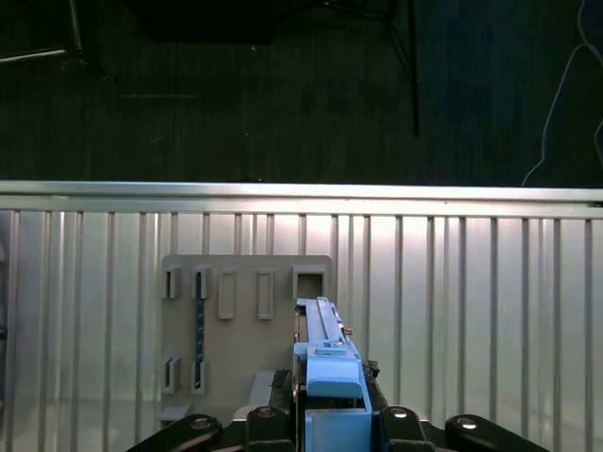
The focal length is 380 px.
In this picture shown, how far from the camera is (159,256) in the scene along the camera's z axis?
18.06 inches

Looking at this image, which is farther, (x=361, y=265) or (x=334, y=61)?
(x=334, y=61)

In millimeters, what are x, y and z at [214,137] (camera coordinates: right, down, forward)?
(-289, -314, 1256)

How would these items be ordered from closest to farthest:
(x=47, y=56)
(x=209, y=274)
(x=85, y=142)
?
(x=209, y=274) < (x=47, y=56) < (x=85, y=142)

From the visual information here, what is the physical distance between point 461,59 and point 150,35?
1.062m

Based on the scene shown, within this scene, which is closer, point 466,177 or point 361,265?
point 361,265

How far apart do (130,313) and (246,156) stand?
872 mm

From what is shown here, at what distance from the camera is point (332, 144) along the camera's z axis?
4.124 feet

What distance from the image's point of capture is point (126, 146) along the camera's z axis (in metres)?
1.254

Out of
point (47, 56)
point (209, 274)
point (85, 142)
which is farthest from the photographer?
point (85, 142)

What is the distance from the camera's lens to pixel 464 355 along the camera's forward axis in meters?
0.461

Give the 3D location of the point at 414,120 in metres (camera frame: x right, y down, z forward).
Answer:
(0.384, -0.376, 1.258)

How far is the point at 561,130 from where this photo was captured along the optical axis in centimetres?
128.0

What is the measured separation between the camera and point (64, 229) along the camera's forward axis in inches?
18.13

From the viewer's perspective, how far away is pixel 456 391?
460mm

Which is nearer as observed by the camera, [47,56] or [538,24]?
[47,56]

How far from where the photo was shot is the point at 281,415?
0.110 m

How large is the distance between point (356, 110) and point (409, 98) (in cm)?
18.5

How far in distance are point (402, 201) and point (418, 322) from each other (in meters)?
0.152

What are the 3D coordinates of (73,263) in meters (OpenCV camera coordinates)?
(-0.281, 0.040, 0.458)

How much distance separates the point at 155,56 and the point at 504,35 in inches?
47.44

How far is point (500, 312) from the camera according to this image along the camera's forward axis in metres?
0.462

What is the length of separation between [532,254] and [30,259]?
626mm
